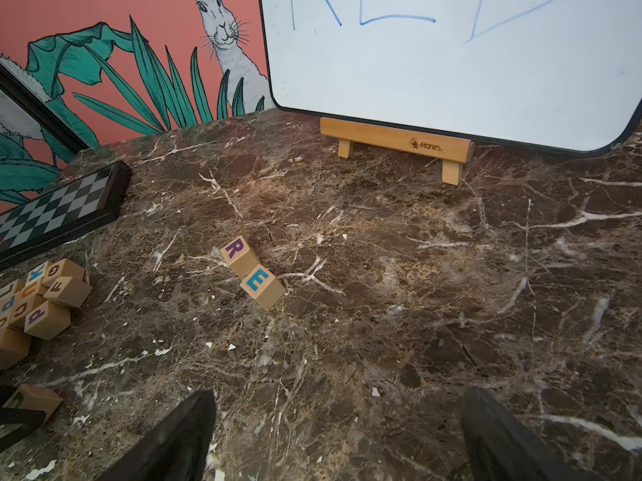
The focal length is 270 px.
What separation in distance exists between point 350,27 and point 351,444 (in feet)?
1.28

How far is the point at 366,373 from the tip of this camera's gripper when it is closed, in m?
0.14

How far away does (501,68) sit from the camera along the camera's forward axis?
238mm

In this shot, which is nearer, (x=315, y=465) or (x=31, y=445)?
(x=315, y=465)

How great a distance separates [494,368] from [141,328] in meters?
0.37

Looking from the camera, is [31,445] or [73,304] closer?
[31,445]

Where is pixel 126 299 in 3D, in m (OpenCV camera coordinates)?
(-0.258, 0.073, 0.369)

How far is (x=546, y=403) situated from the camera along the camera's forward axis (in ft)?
0.58

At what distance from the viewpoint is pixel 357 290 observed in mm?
272

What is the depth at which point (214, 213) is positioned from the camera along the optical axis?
1.385ft

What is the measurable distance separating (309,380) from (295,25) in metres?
0.40

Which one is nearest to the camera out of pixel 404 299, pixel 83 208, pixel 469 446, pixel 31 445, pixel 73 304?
pixel 469 446

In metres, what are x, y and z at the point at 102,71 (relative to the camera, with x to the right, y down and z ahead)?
(-0.469, -0.340, 0.612)

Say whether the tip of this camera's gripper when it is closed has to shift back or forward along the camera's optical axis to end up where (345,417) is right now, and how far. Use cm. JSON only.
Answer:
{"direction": "forward", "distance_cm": 11.7}

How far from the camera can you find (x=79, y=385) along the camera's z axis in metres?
0.31

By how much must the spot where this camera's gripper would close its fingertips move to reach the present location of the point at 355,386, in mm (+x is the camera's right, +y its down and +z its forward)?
(24, 61, 128)

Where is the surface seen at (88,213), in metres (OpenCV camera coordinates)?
(-0.393, -0.042, 0.478)

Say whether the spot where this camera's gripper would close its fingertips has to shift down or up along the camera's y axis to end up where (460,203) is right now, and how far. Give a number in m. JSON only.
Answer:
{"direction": "up", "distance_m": 0.091}

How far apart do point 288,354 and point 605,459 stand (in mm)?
230

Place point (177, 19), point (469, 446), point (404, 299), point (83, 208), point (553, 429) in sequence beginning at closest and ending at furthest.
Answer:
1. point (469, 446)
2. point (553, 429)
3. point (404, 299)
4. point (83, 208)
5. point (177, 19)

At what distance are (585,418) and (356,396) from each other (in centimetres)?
15.4

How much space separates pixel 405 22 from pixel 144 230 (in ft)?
1.49

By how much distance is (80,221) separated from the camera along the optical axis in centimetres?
48.0

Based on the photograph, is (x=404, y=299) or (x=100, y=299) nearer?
(x=404, y=299)

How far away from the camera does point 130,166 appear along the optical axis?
615 mm

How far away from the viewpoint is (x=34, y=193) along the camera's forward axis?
696 millimetres

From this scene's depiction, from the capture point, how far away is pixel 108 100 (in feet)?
2.15
